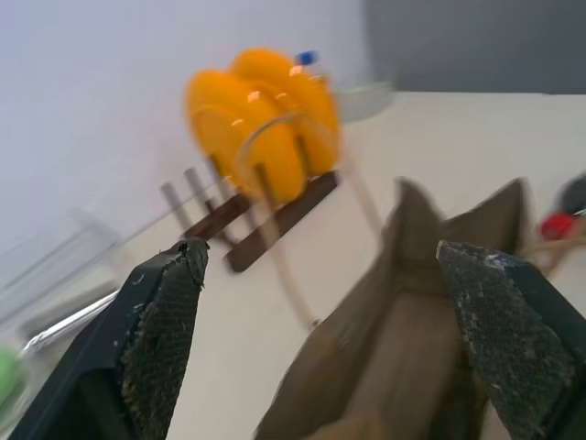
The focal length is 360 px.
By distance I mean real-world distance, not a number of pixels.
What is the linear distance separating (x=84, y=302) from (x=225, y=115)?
253 millimetres

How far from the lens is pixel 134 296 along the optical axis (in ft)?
0.224

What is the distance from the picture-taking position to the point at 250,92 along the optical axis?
14.82 inches

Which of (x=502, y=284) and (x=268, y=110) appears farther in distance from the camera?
(x=268, y=110)

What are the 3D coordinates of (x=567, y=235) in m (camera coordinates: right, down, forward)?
(0.236, 0.010, 0.308)

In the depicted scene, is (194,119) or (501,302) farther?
(194,119)

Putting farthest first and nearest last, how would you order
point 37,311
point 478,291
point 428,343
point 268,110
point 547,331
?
point 37,311, point 268,110, point 428,343, point 478,291, point 547,331

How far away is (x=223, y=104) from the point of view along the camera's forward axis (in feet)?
1.268

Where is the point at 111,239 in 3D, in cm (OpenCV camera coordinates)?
(-27.4, 2.5, 54.3)

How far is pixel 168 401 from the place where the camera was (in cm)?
7.4

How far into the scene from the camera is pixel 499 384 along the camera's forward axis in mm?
75

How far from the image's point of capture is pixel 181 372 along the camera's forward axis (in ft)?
0.267

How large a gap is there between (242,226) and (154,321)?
0.427 meters

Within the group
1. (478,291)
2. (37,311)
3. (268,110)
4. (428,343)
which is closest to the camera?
(478,291)

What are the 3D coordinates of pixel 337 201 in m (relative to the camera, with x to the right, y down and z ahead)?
(0.059, -0.029, 0.487)

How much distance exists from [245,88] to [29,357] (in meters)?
0.350

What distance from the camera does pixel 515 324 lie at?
0.227ft

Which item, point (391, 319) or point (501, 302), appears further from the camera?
point (391, 319)

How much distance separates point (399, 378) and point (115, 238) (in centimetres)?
45.3

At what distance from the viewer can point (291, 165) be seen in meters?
0.405

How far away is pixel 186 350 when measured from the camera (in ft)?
0.279

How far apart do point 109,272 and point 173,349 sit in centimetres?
48.7

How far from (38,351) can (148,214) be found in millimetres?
252
